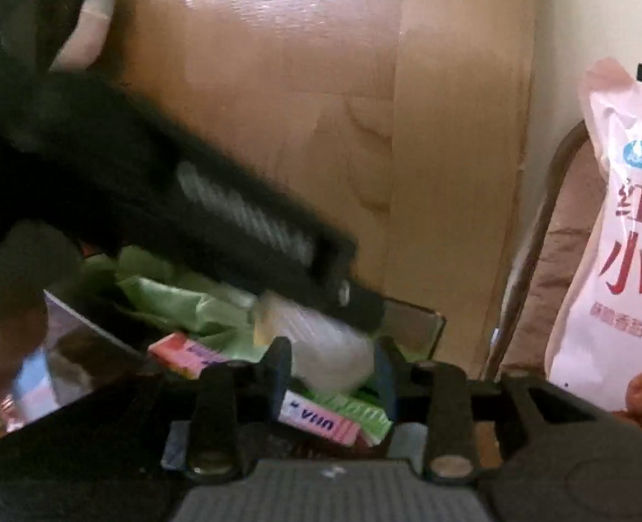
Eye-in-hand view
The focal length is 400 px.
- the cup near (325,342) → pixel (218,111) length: 0.274 m.
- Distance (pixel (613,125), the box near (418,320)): 0.153 m.
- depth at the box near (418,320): 0.218 m.
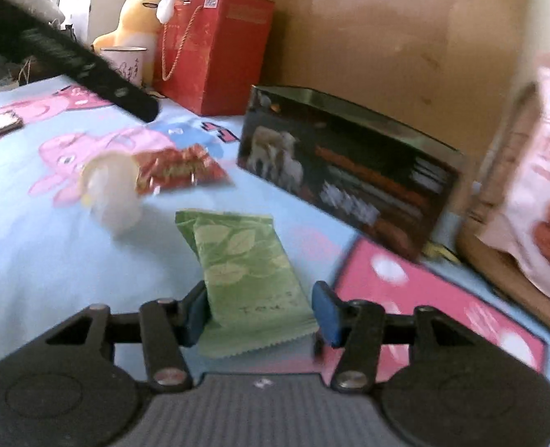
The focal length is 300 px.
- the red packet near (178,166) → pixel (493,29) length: 0.384 m.
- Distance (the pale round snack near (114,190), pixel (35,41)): 0.111 m.
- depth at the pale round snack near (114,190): 0.180 m.
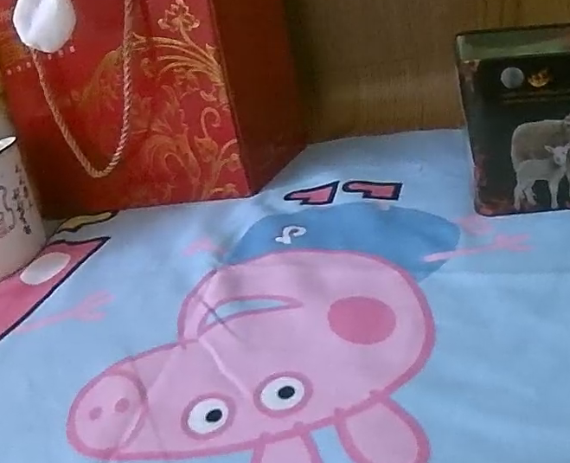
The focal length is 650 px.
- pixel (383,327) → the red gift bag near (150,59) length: 0.262 m.
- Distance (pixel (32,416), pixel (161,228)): 0.172 m.
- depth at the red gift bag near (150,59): 0.420 m.
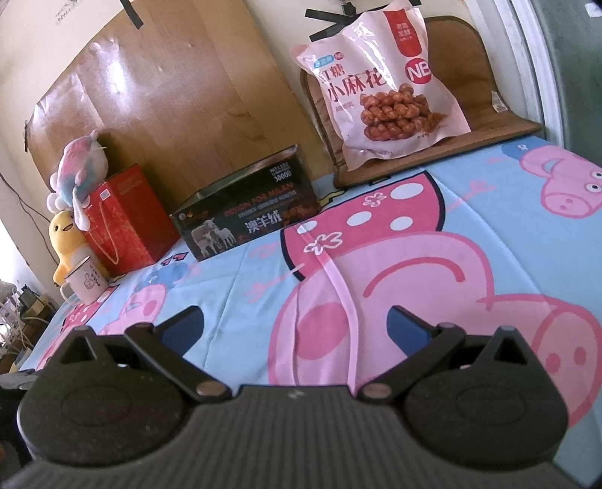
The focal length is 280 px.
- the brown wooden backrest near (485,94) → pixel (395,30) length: 0.233 m.
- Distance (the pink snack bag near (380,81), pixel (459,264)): 0.308 m.
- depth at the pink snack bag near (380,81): 0.352 m.
